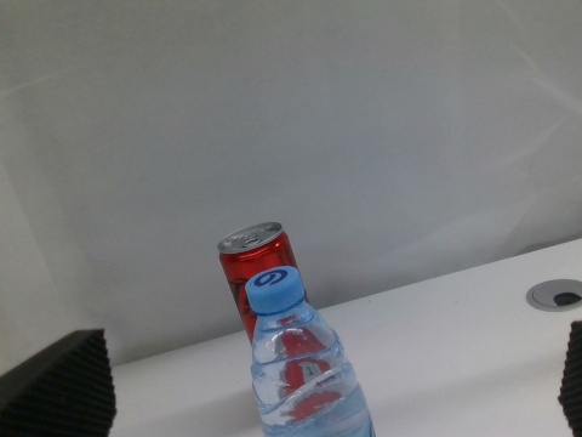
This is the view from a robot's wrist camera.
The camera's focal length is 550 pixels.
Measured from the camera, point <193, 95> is 56.1 cm away.
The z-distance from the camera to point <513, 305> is 51.4 cm.
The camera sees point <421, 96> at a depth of 57.9 cm.
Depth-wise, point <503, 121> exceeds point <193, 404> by 8.2 cm.
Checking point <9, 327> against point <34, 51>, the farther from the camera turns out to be point <9, 327>.
